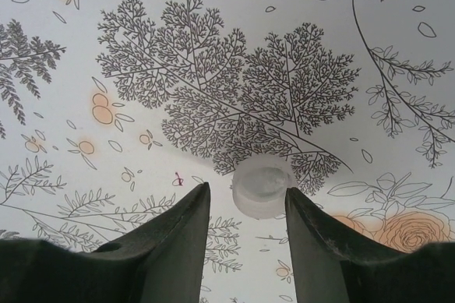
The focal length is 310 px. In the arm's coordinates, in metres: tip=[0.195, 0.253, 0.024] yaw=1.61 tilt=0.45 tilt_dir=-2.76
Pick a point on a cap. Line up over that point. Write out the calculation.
Cap: at (263, 187)
Where the gripper would land: (252, 176)
Error right in the image ≈ 0.006 m
Error up in the image ≈ -0.006 m
Image right, in the arm's axes = (cos(yaw), sin(yaw)) = (cos(1.61), sin(1.61)) = (-0.039, 0.999)
Image up, in the arm's axes = (-sin(yaw), cos(yaw)) = (-0.999, -0.039)
Move = error right · image right + error up · image up = 0.006 · (-0.039, 0.999) + (-0.006) · (-0.999, -0.039) = (0.006, 0.006) m
Target = tip + move = (0.195, 0.253) + (0.006, 0.006) = (0.201, 0.259) m
Length of the move = √(0.006² + 0.006²) = 0.008 m
Lined up before moving (within 0.02 m)? 0.008 < 0.02, so yes
